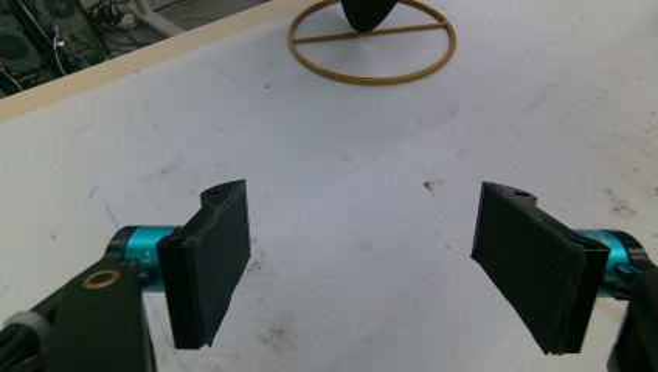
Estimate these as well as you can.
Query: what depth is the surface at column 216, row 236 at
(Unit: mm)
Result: 81 millimetres
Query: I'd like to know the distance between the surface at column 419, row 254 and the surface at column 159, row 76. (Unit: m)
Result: 0.266 metres
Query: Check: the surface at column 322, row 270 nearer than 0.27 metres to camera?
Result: yes
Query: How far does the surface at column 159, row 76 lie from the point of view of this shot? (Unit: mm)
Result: 297 millimetres
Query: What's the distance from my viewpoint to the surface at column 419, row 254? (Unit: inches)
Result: 7.5 inches
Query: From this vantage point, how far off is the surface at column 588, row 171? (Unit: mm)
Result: 224 millimetres
